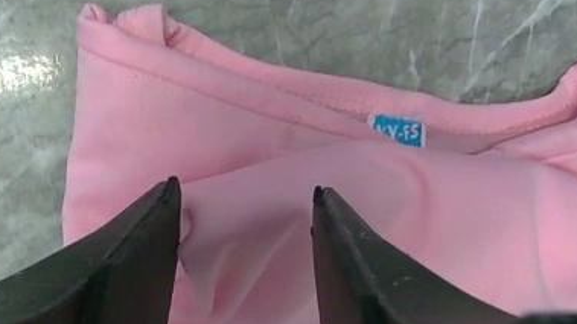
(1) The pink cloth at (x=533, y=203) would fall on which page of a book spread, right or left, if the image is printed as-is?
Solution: right
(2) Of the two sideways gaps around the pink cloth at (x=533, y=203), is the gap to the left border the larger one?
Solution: yes
